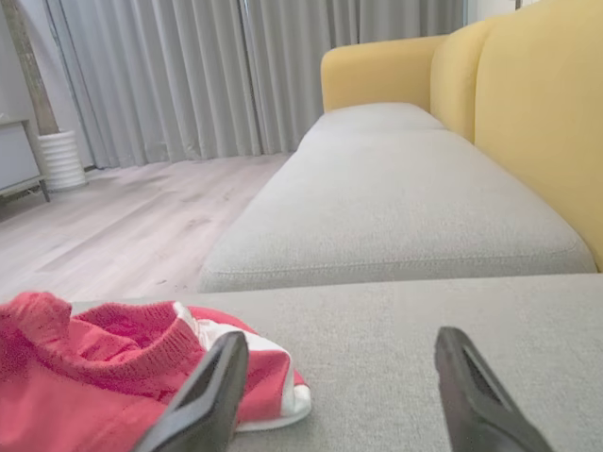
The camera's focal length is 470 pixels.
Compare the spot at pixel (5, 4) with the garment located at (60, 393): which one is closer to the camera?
Pretty sure it's the garment located at (60, 393).
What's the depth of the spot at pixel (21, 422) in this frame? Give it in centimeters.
Looks like 21 centimetres.
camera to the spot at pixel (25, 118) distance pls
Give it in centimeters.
293 centimetres, roughly.
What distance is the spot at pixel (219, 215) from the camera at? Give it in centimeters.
That's 224 centimetres.
